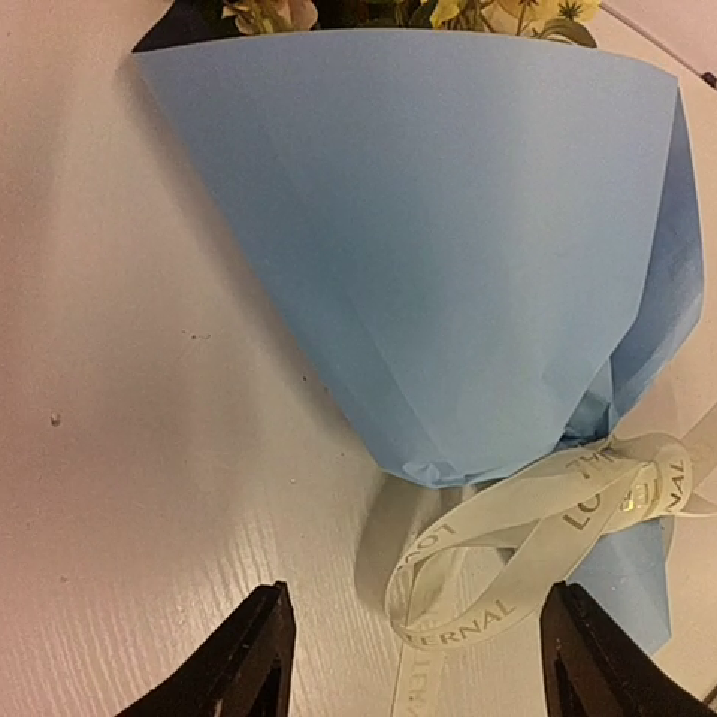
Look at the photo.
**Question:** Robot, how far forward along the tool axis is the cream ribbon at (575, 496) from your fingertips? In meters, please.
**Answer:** 0.081 meters.

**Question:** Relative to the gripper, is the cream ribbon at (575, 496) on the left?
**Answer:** Nope.

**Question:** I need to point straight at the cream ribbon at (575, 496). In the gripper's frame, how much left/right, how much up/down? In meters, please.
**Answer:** 0.058 meters to the right, 0.045 meters down.

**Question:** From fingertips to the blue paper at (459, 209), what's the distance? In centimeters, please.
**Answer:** 9.1 centimeters.

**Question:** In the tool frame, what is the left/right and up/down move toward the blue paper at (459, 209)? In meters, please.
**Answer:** 0.008 meters to the right, 0.065 meters up.

